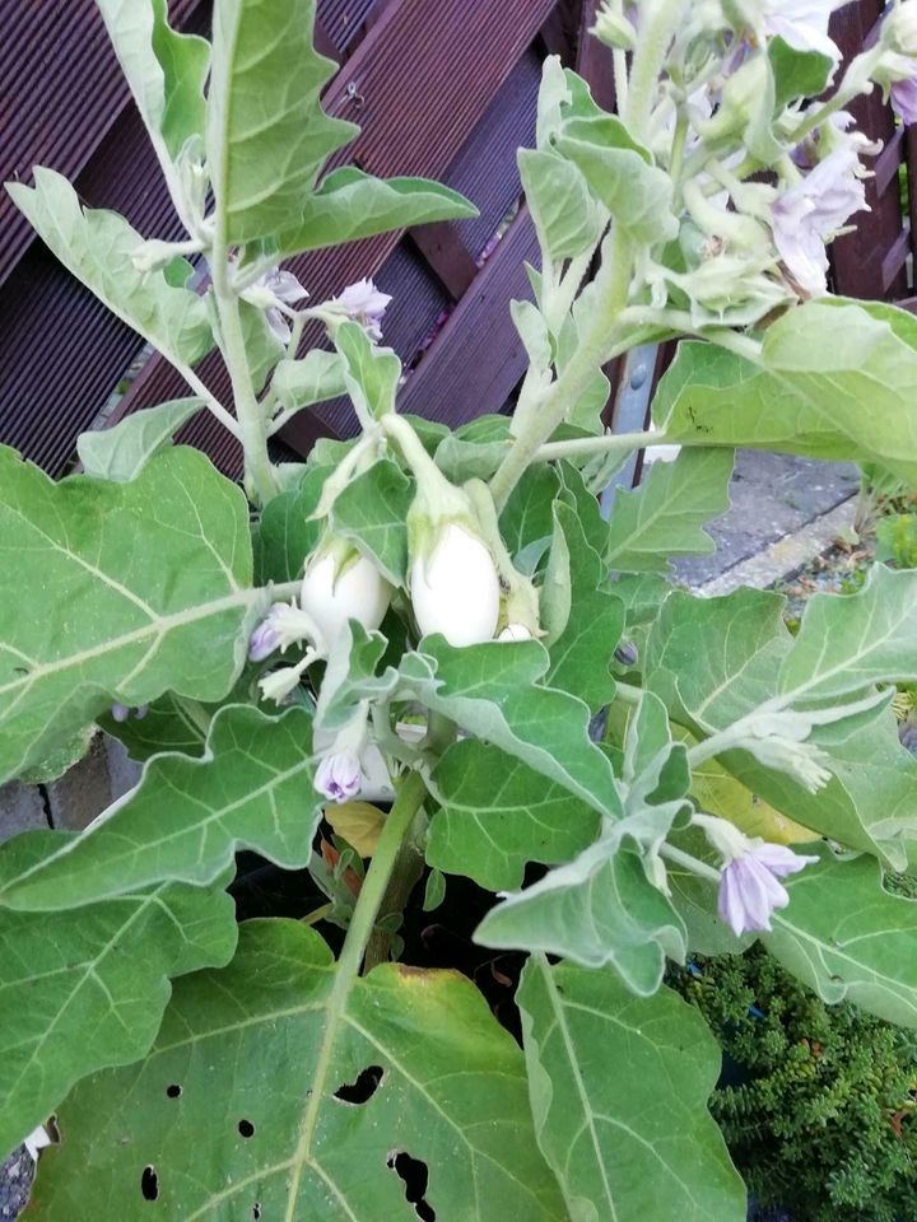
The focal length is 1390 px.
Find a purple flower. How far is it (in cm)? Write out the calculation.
Position in the image: (817, 218)
Opposite edges: (794, 279), (843, 149)
Apparent span = sqrt((843 - 794)^2 + (279 - 149)^2) = 139 px
True span ≈ 4.8 cm
Depth = focal length * true span / apparent span = 1390 * 4.8 / 139 = 48.0 cm
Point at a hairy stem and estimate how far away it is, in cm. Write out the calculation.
Position in the image: (243, 383)
Opposite edges: (218, 243), (266, 503)
Apparent span = sqrt((266 - 218)^2 + (503 - 243)^2) = 264 px
True span ≈ 11.6 cm
Depth = focal length * true span / apparent span = 1390 * 11.6 / 264 = 61.1 cm
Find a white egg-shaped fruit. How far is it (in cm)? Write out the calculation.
Position in the image: (456, 589)
Opposite edges: (451, 523), (461, 644)
Apparent span = sqrt((461 - 451)^2 + (644 - 523)^2) = 121 px
True span ≈ 4.5 cm
Depth = focal length * true span / apparent span = 1390 * 4.5 / 121 = 51.7 cm
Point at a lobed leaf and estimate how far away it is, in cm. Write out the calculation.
Position in the image: (113, 267)
Opposite edges: (7, 183), (205, 354)
Apparent span = sqrt((205 - 7)^2 + (354 - 183)^2) = 262 px
True span ≈ 11.7 cm
Depth = focal length * true span / apparent span = 1390 * 11.7 / 262 = 62.1 cm
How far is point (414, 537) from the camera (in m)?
0.519
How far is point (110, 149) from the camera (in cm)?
90.9
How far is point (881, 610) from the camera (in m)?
0.578
